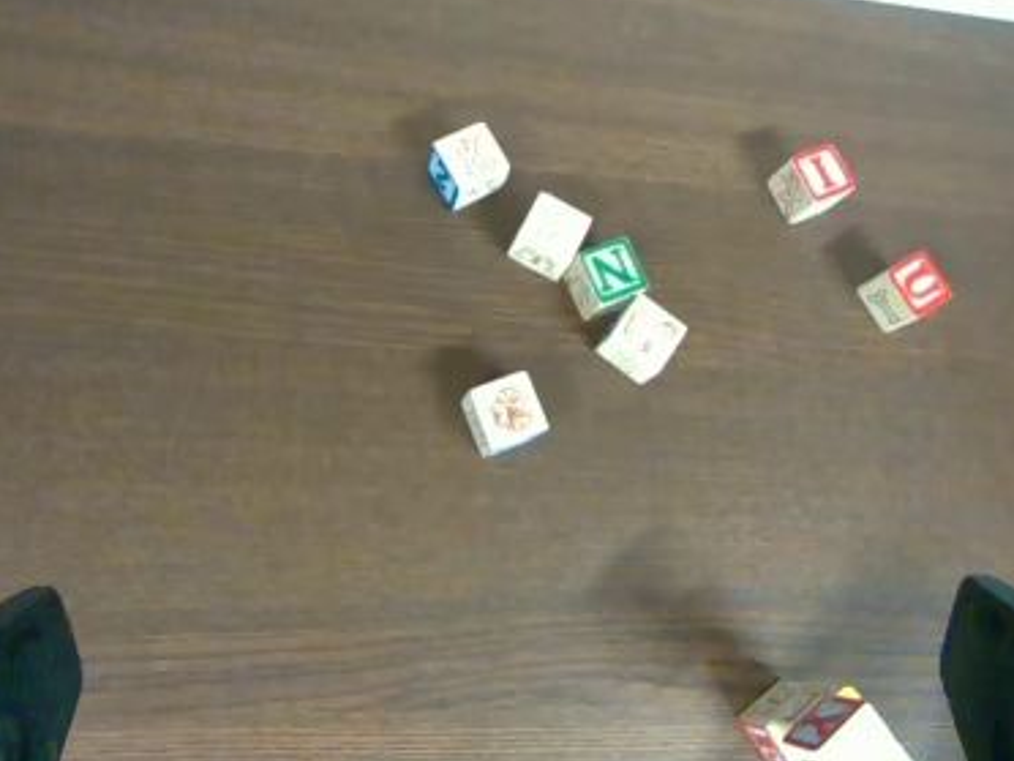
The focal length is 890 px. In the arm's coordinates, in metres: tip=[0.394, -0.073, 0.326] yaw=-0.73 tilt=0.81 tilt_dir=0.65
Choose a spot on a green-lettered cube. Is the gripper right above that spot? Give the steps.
Green-lettered cube: at (603, 276)
Spot straight below the gripper: (372, 623)
Error right in the image ≈ 0.103 m
Error up in the image ≈ 0.168 m
Image right, in the arm's axes = (cos(yaw), sin(yaw)) = (cos(-0.73), sin(-0.73)) = (0.745, -0.667)
Image up, in the arm's axes = (-sin(yaw), cos(yaw)) = (0.667, 0.745)
Move = error right × image right + error up × image up = 0.103 × (0.745, -0.667) + 0.168 × (0.667, 0.745) = (0.189, 0.056) m
Goal = tip + move = (0.394, -0.073) + (0.189, 0.056) = (0.583, -0.017) m
Distance to move = √(0.189² + 0.056²) = 0.197 m
Lined up (within 0.02 m)? 0.197 ≥ 0.02, so no
